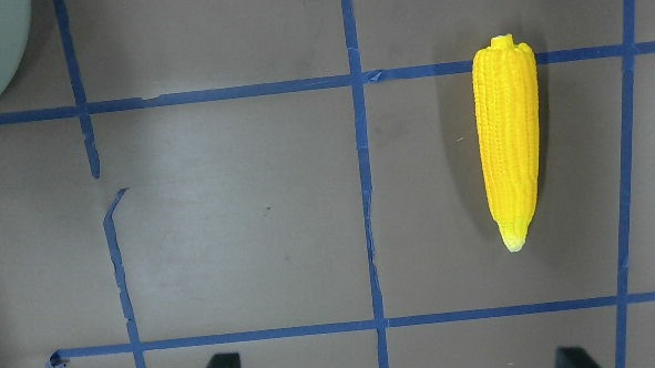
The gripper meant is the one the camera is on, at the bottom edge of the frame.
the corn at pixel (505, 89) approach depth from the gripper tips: 259 millimeters
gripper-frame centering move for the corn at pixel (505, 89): right by 103 millimeters, up by 101 millimeters
